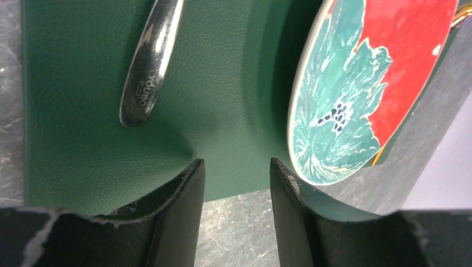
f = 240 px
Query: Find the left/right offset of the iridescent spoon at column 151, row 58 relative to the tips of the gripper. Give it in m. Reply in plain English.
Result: The left/right displacement of the iridescent spoon at column 151, row 58 relative to the tool tip is 0.037 m to the left.
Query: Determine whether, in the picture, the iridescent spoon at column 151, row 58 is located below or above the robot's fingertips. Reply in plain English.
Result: In the picture, the iridescent spoon at column 151, row 58 is above the robot's fingertips.
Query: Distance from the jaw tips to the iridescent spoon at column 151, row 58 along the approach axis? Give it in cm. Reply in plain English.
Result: The axial distance from the jaws to the iridescent spoon at column 151, row 58 is 1.4 cm.
